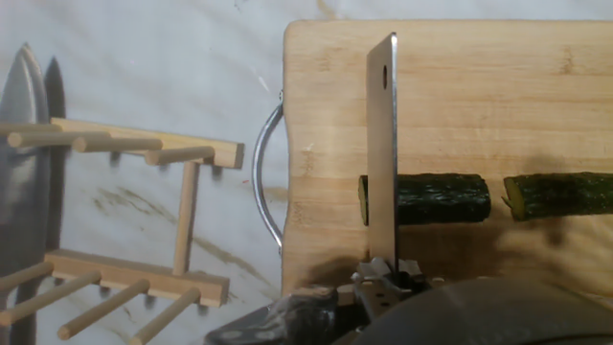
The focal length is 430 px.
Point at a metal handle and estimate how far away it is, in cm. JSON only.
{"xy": [278, 114], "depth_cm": 34.7}
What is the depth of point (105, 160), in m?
0.37
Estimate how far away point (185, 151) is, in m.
0.28
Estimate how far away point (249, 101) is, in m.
0.35
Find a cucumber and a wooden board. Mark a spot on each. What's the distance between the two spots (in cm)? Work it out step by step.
Cucumber: at (546, 195), depth ≈ 29.0 cm
Wooden board: at (505, 81), depth ≈ 31.5 cm
Offset in the image plane ≈ 8.3 cm
Depth offset = 31.5 - 29.0 = 2.5 cm
Total distance = sqrt(offset in the image plane^2 + depth offset^2) = sqrt(8.3^2 + 2.5^2) = 8.7 cm
